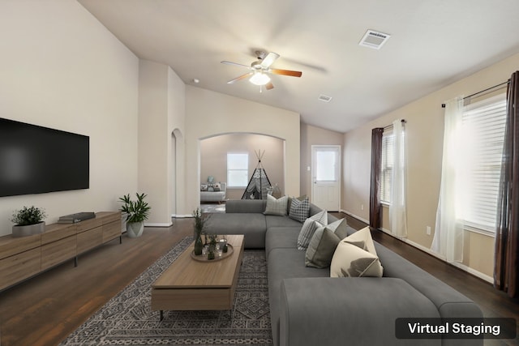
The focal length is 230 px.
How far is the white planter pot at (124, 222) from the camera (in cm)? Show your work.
Edge pixels: (124, 212), (123, 233)
Physical size ≈ 40.8 cm
Size in pixels = √((124 − 123)² + (233 − 212)²) = 21 px
Depth = focal length × physical size / size in pixels = 230 × 40.8 / 21 = 446.9 cm
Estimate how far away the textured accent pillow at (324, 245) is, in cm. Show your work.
Edge pixels: (327, 226), (310, 267)
Physical size ≈ 37.2 cm
Size in pixels = √((327 − 310)² + (267 − 226)²) = 44 px
Depth = focal length × physical size / size in pixels = 230 × 37.2 / 44 = 194.5 cm
